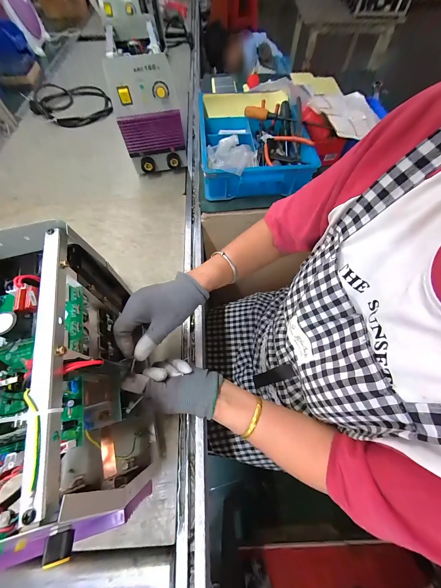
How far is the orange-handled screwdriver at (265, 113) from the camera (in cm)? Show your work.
Edges: (244, 114), (282, 111)
True span across the view: about 10.4 cm
Apparent span = sqrt((282 - 244)^2 + (114 - 111)^2) = 38 px
Focal length: about 220 px
Depth = focal length * true span / apparent span = 220 * 10.4 / 38 = 60.2 cm
